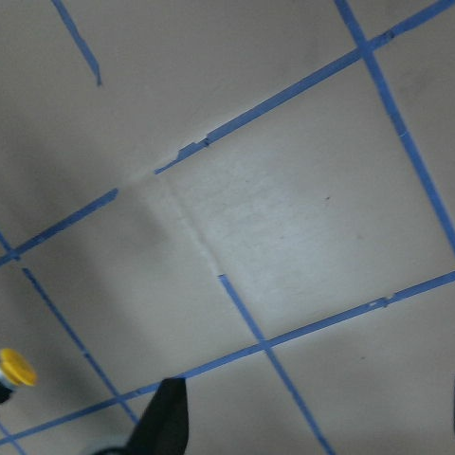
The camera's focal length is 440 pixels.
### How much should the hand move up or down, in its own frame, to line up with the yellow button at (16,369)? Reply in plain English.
The gripper's vertical error to the yellow button at (16,369), expressed in its own frame, is 112 mm down.

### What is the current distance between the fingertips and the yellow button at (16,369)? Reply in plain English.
The yellow button at (16,369) lies roughly 397 mm from the fingertips.

